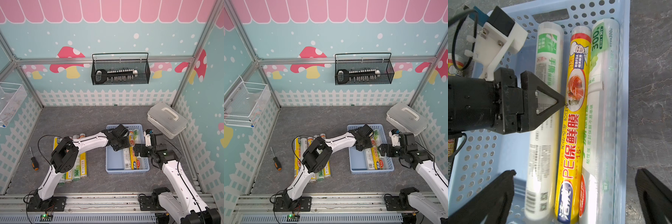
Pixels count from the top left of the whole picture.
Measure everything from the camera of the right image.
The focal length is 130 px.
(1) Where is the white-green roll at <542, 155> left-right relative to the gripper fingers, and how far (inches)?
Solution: 2 in left
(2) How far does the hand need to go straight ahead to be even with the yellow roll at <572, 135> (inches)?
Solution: 4 in
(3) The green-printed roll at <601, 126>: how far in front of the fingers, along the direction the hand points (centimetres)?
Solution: 9 cm
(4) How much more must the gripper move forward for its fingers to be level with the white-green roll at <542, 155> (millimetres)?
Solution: 87 mm
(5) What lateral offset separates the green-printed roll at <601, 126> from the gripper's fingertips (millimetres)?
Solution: 39 mm right
